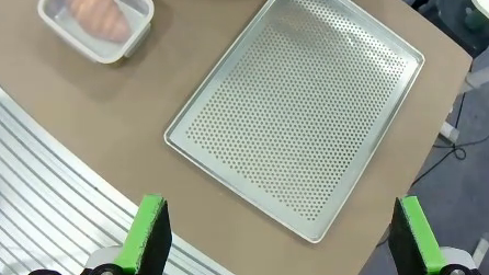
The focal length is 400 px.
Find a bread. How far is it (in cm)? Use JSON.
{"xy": [97, 11], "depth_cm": 63.9}
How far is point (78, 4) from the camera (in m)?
0.620
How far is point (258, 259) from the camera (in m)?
0.604
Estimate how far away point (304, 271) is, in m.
0.612
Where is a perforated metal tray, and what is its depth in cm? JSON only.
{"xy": [286, 122], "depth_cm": 66.4}
